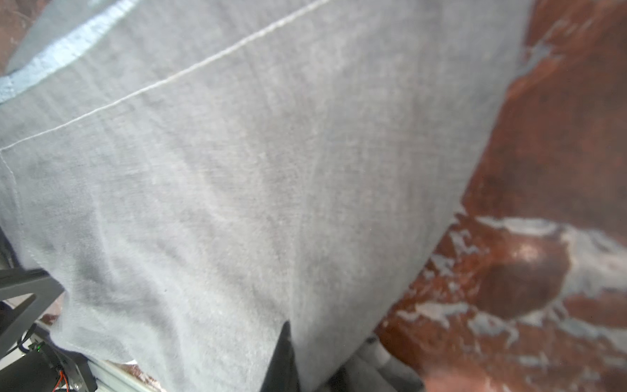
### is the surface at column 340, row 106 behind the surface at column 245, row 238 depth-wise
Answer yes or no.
No.

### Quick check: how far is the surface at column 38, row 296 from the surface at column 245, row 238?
6.3 inches.

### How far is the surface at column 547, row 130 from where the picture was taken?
2.5 inches.

